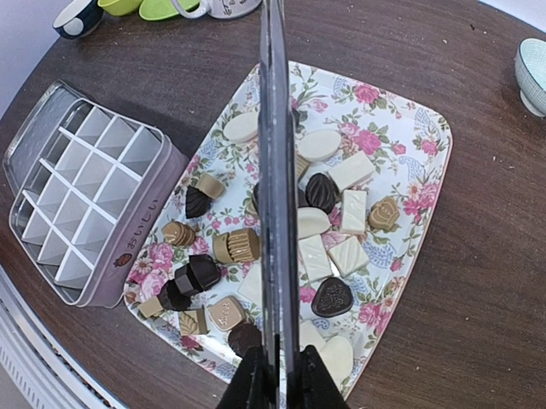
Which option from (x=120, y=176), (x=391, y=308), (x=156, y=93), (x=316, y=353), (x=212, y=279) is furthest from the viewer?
(x=156, y=93)

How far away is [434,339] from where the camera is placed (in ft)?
0.653

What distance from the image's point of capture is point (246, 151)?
0.273 m

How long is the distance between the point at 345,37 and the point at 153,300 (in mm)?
356

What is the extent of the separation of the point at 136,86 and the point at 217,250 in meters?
0.271

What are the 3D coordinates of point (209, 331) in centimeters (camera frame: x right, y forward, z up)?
(-5.8, 22.6, -11.1)

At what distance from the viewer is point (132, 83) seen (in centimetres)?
34.7

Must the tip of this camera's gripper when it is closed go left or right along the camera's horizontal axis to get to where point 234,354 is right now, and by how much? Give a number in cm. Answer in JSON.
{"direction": "left", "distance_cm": 3.7}

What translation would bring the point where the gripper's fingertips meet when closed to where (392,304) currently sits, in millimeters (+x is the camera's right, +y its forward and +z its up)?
(85, 105, -23)

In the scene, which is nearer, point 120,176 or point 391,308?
point 391,308

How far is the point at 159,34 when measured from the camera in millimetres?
377

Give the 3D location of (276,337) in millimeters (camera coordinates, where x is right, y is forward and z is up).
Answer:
(0, 68, -34)

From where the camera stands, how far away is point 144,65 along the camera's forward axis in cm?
35.6

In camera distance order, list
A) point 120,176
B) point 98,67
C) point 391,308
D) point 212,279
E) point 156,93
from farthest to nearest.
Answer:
point 98,67
point 156,93
point 120,176
point 212,279
point 391,308

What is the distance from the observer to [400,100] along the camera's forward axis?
0.251 m

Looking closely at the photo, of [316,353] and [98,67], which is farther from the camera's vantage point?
[98,67]

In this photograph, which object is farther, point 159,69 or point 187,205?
point 159,69

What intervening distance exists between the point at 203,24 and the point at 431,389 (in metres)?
0.517

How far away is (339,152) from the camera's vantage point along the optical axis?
0.846 ft

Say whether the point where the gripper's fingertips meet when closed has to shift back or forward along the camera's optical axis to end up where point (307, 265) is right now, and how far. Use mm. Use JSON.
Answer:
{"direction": "forward", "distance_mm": 125}

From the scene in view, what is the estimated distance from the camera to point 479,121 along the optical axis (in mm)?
253

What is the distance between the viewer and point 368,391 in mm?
195

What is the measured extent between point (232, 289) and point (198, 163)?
0.398 ft

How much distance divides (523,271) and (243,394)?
0.277 m

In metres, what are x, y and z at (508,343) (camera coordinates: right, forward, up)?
(0.209, 0.182, -0.129)

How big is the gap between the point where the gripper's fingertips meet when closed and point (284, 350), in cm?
3.0

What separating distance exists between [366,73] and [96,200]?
0.307m
